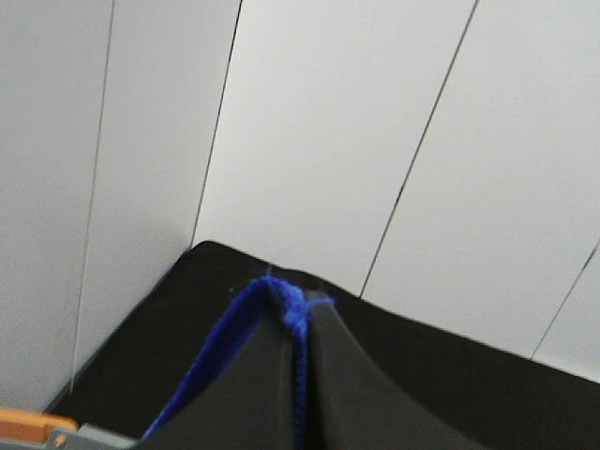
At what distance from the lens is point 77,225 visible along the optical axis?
54.4 centimetres

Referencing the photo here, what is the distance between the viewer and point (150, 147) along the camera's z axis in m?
0.66

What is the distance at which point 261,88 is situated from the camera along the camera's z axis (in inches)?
35.12

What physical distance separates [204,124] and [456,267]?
1.934 ft

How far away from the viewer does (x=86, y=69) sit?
462 mm

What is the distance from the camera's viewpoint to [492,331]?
1021 millimetres

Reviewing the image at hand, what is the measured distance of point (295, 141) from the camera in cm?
92.2

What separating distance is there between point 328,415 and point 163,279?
2.967 ft

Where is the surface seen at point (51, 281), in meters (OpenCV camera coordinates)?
(-0.281, 0.088, 0.530)

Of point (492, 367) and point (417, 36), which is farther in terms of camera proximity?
point (492, 367)

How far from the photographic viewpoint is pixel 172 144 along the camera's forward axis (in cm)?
73.6

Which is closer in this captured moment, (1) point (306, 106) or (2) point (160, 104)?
(2) point (160, 104)

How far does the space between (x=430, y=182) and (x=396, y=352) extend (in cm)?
34.5

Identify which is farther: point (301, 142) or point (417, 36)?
point (301, 142)

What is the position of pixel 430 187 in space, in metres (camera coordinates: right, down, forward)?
(0.262, -0.034, 0.916)

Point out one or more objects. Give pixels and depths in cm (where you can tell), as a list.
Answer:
- towel (214, 360)
- worktop (469, 395): 86.7 cm
- white panelled wall (328, 123): 89.8 cm

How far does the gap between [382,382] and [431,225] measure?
0.91m

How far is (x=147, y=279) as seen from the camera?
843 millimetres
